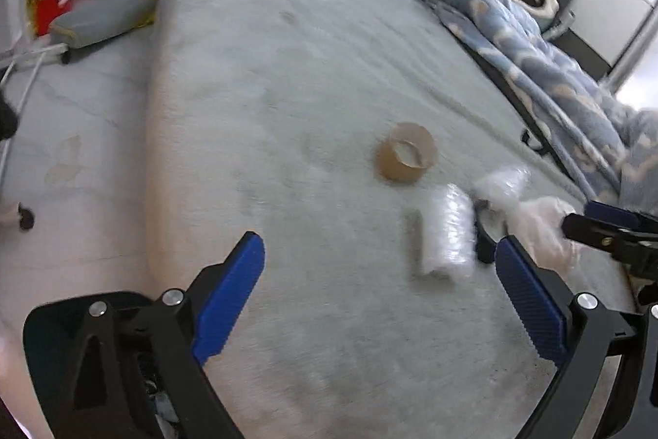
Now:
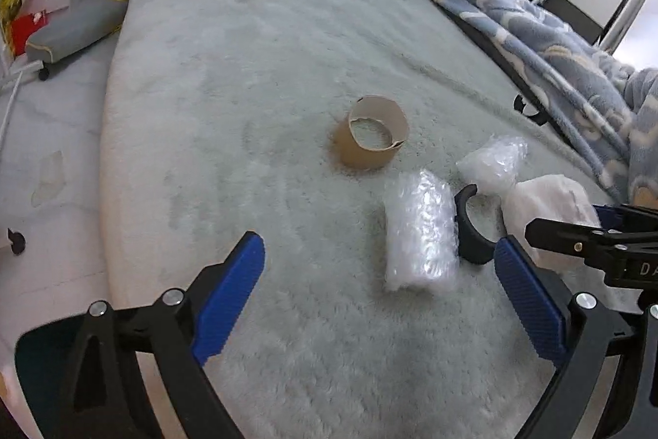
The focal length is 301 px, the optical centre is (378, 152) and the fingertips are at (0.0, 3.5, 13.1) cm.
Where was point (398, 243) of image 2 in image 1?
[431, 238]
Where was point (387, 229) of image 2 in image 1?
[422, 227]
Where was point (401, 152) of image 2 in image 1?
[429, 171]
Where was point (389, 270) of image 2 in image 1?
[424, 257]
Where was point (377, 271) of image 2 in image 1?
[412, 259]
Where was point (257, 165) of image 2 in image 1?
[316, 170]
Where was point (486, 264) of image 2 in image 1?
[492, 264]
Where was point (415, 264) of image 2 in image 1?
[444, 253]
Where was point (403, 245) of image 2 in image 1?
[435, 239]
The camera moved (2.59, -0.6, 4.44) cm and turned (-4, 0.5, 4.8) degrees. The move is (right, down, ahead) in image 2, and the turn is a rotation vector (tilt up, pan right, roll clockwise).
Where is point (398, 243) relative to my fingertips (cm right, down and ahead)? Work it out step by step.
Same point in image 1: (431, 238)
Lens distortion: too large to triangulate
Estimated depth ~ 13.6 cm
Right of the camera ~ 1.0 cm
Down from the camera ~ 4.3 cm
From the fingertips = (right, down, depth) - fingertips = (1.0, 4.3, 13.6) - (0.0, 3.5, 13.1) = (1.0, 0.8, 0.5) cm
Between the fingers? yes
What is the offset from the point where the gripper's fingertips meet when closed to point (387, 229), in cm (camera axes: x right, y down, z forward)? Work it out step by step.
Same point in image 1: (422, 227)
Lens distortion: small
Without the rotation = (422, 227) rotated by (4, -0.5, -4.8) degrees = (424, 201)
Parallax in x = 424 - 387 = 37 px
Pixels from centre = 424 - 378 = 46 px
Depth = (focal length * move right - pixels from centre * move ahead) / parallax = (301 * 2.59 - 46 * 4.44) / 37 = (779.59 - 204.24) / 37 = 575.35 / 37 = 15.6 cm
Right of the camera = (x - centre x) * depth / focal length = (387 - 378) * 15.6 / 301 = 0.5 cm
Down from the camera = (y - centre y) * depth / focal length = (229 - 152) * 15.6 / 301 = 4.0 cm
From the fingertips = (right, down, depth) - fingertips = (0.5, 4.0, 15.6) - (0.0, 3.5, 13.1) = (0.5, 0.5, 2.5) cm
Between the fingers? no
